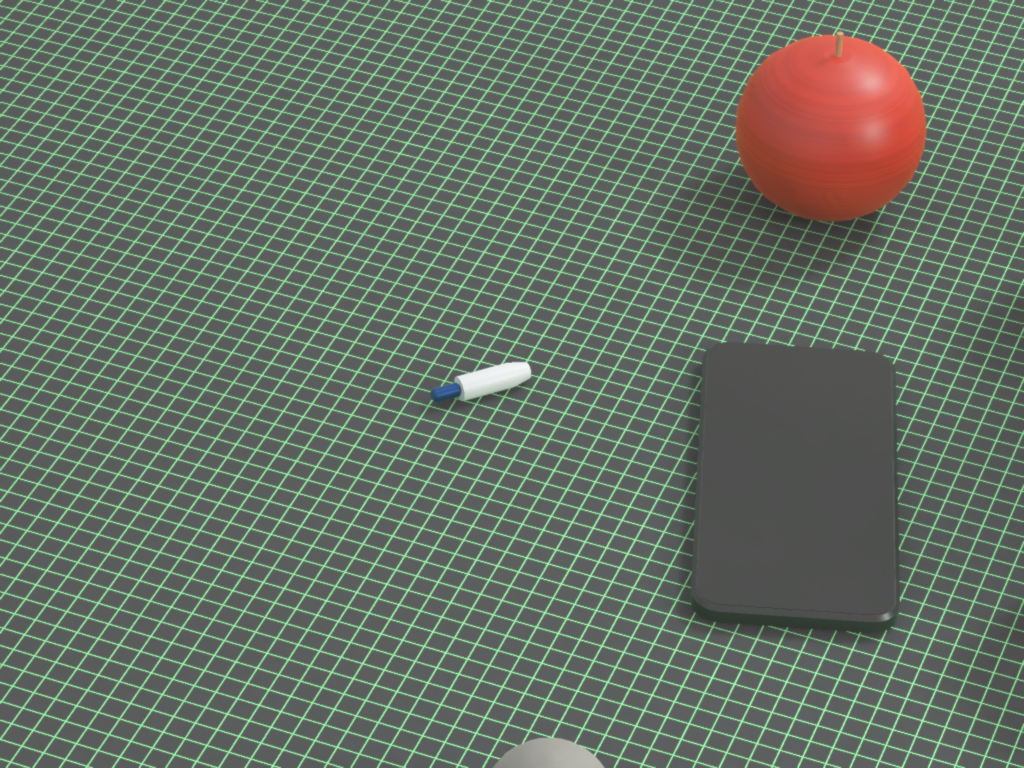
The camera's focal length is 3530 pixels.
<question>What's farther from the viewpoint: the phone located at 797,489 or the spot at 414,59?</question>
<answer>The spot at 414,59.</answer>
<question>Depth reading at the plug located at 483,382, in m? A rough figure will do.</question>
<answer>1.3 m.</answer>
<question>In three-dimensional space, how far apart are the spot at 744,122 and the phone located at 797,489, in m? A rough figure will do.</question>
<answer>0.2 m.</answer>
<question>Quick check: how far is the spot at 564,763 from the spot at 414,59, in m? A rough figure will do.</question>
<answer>0.5 m.</answer>
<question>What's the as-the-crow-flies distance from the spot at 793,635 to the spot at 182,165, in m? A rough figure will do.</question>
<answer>0.4 m.</answer>
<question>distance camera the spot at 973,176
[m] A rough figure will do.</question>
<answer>1.4 m.</answer>
